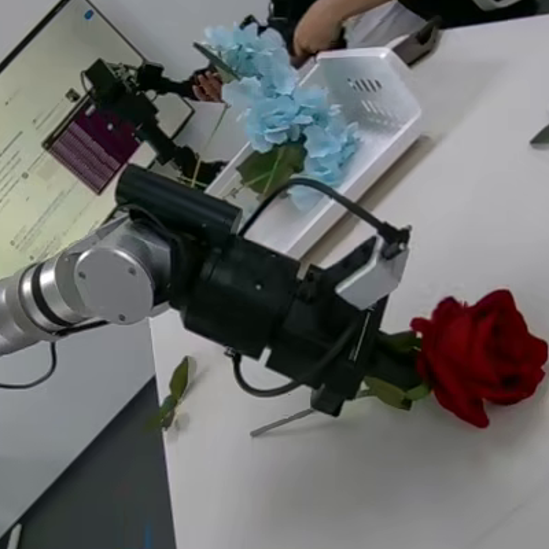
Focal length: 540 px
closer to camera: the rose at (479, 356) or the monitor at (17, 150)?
rose
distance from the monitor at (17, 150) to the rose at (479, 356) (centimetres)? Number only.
198
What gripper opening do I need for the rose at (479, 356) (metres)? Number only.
0.08
